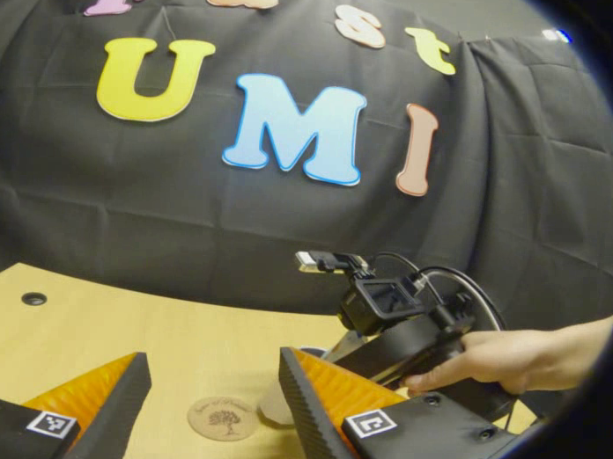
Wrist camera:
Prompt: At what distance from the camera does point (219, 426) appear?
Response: ~28.3 centimeters

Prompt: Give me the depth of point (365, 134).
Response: ~85.6 centimeters

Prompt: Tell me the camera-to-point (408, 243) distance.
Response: ~95.5 centimeters

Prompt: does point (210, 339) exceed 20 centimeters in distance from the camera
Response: yep

